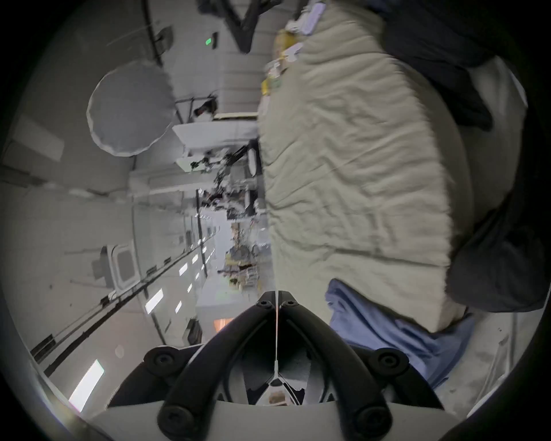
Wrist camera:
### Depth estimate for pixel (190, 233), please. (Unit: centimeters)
Looking through the camera, pixel (190, 233) is about 738.8 centimetres away.

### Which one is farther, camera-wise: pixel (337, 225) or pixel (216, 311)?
Out of pixel (337, 225) and pixel (216, 311), the one further from the camera is pixel (216, 311).

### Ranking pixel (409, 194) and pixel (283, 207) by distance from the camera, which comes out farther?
When pixel (409, 194) and pixel (283, 207) are compared by camera distance, the farther is pixel (283, 207).

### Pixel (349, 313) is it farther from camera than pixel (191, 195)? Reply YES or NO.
NO

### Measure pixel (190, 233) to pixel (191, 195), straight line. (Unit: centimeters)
The vector from pixel (190, 233) to pixel (191, 195) has a length of 187.9 centimetres.

